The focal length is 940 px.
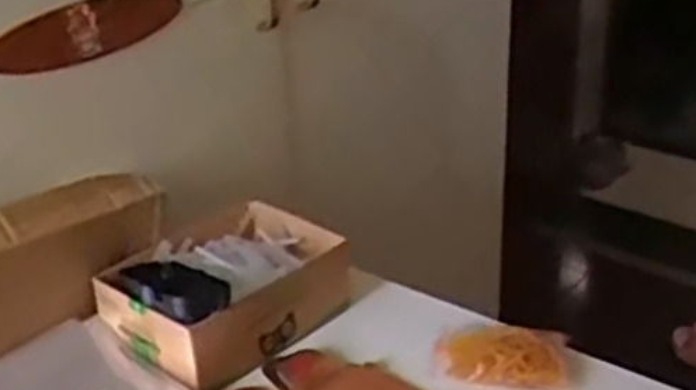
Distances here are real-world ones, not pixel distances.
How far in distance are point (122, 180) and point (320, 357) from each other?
0.223 metres

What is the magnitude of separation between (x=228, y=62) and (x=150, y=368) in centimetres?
32.7

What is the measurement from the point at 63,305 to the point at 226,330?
144 mm

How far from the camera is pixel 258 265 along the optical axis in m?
0.813

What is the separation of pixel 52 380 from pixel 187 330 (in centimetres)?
17.0

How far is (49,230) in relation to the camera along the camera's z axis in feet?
2.384

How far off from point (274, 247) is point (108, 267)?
143 millimetres

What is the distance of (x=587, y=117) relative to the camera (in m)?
2.699

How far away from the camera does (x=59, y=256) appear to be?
0.743 metres

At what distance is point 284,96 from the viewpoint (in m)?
0.974

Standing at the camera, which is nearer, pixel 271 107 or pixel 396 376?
pixel 396 376

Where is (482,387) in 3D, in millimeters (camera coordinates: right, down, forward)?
(106, 152, 739)

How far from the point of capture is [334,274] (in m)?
0.819

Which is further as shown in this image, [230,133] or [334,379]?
[230,133]

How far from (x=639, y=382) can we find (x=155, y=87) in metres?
0.528

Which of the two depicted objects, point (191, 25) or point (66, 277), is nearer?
point (66, 277)

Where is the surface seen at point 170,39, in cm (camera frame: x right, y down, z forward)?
(-17.3, -15.1, 91.8)

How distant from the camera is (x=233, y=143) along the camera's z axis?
97.0cm

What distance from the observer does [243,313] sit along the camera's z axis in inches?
28.88

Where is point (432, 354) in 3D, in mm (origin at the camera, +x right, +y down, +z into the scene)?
(70, 132, 775)

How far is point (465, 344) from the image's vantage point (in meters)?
0.764
